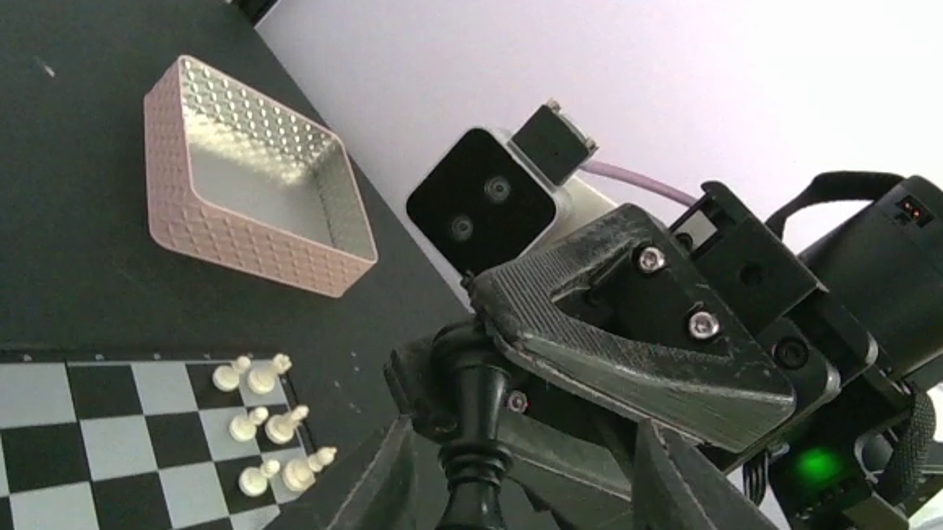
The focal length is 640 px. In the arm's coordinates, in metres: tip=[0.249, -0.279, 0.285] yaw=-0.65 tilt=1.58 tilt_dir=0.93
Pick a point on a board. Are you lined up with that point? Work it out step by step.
Board: at (124, 504)
Spot straight below the gripper: below the image
Error right in the image ≈ -0.010 m
Error up in the image ≈ 0.145 m
Image right, in the arm's axes = (cos(yaw), sin(yaw)) = (cos(-0.65), sin(-0.65)) = (0.796, -0.605)
Image up, in the arm's axes = (-sin(yaw), cos(yaw)) = (0.605, 0.796)
Move = error right * image right + error up * image up = -0.010 * (0.796, -0.605) + 0.145 * (0.605, 0.796) = (0.080, 0.121) m
Goal = tip + move = (0.249, -0.279) + (0.080, 0.121) = (0.329, -0.158) m
Distance to move = sqrt(0.080^2 + 0.121^2) = 0.145 m
Lined up (within 0.02 m)? 0.145 >= 0.02, so no
